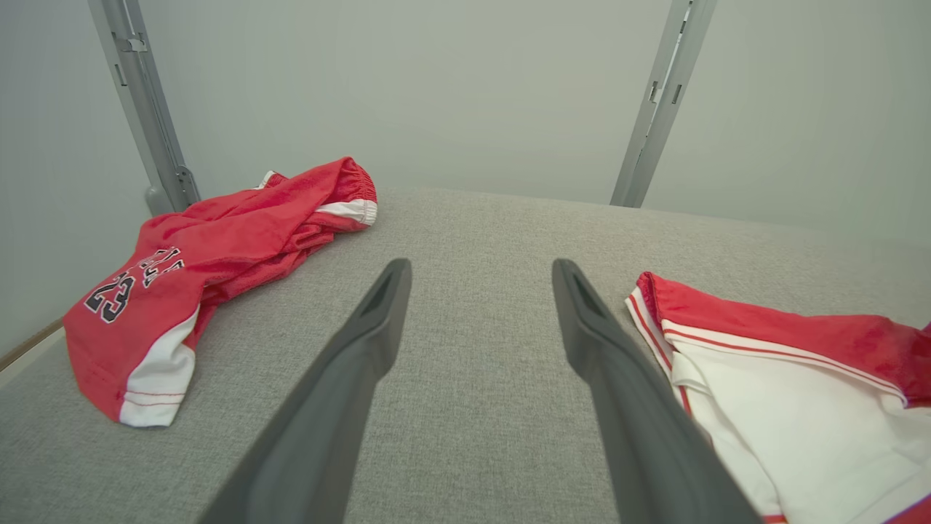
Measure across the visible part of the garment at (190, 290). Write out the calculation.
Physical span ~ 23.3 cm
Edges: (85, 395), (315, 167)
Span in the image = sqrt((315 - 85)**2 + (395 - 167)**2) = 324 px
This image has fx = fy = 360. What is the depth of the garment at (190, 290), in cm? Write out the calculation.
Depth = focal length * physical span / span in the image = 360 * 23.3 / 324 = 25.9 cm
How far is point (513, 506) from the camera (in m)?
0.171
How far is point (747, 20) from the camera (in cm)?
59.4
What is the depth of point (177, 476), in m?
0.170
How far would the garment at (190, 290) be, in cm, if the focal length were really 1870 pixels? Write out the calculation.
Depth = focal length * physical span / span in the image = 1870 * 23.3 / 324 = 134.5 cm
